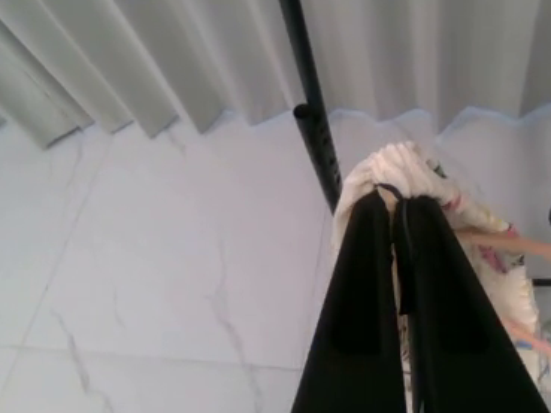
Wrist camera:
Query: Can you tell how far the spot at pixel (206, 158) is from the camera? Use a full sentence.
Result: From the viewpoint of this photo, the spot at pixel (206, 158) is 163 centimeters away.
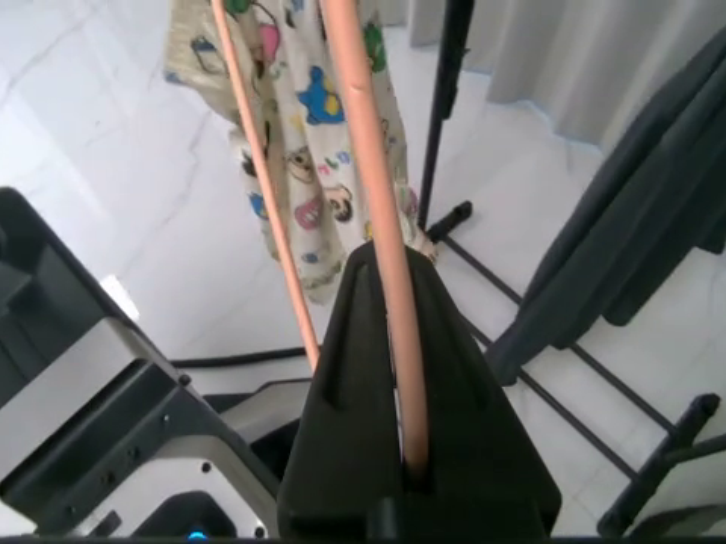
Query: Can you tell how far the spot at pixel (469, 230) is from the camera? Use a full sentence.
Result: From the viewpoint of this photo, the spot at pixel (469, 230) is 135 centimeters away.
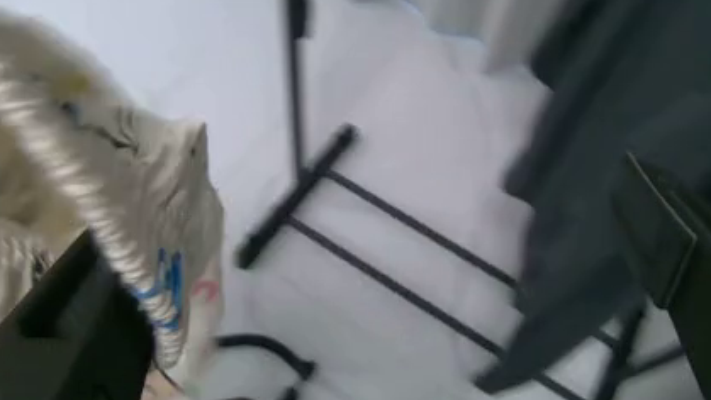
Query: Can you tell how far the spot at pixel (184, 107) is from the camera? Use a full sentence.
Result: From the viewpoint of this photo, the spot at pixel (184, 107) is 128 centimeters away.
